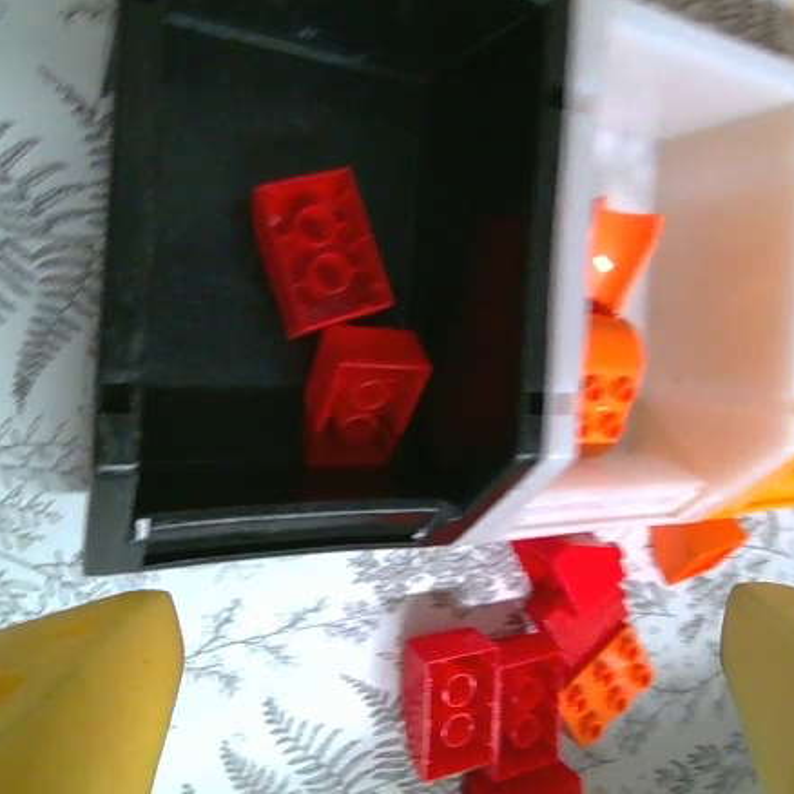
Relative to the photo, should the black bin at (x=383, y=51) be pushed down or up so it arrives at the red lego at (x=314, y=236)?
Down

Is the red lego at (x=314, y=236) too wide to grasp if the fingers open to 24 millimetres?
Yep

